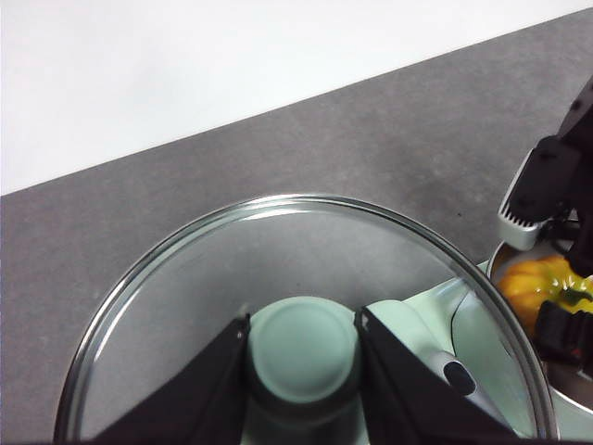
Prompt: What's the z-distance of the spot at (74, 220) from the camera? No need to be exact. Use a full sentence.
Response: The distance between the lens and the spot at (74, 220) is 0.53m.

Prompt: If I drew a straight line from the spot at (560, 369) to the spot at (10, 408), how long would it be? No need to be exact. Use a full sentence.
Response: The straight-line distance between the spot at (560, 369) and the spot at (10, 408) is 0.47m.

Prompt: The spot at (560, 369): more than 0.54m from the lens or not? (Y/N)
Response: N

